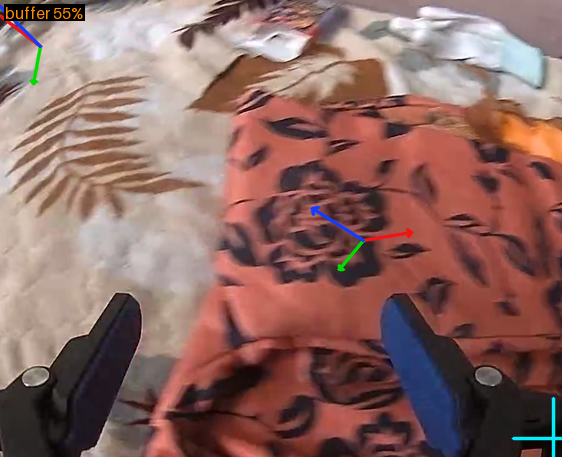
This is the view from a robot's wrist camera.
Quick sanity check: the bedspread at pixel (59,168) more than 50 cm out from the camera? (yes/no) no
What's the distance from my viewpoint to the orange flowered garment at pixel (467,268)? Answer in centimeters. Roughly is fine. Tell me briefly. Roughly 19 cm.
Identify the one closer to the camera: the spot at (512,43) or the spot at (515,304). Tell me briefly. The closer one is the spot at (515,304).
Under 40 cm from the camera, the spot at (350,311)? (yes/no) yes
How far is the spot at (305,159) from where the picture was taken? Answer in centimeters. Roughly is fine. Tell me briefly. About 22 cm.
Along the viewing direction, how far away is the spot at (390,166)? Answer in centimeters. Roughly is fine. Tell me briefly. Approximately 22 cm.
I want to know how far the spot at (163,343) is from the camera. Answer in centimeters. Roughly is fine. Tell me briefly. Estimated at 18 cm.
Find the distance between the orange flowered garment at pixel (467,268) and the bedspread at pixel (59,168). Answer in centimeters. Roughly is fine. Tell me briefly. ~27 cm
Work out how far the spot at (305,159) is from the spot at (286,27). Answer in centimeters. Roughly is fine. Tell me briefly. It's about 18 cm.
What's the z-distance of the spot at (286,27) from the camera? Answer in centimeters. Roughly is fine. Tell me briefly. Looks like 33 cm.
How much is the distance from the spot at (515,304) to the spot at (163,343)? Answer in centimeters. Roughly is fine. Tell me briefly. They're about 18 cm apart.
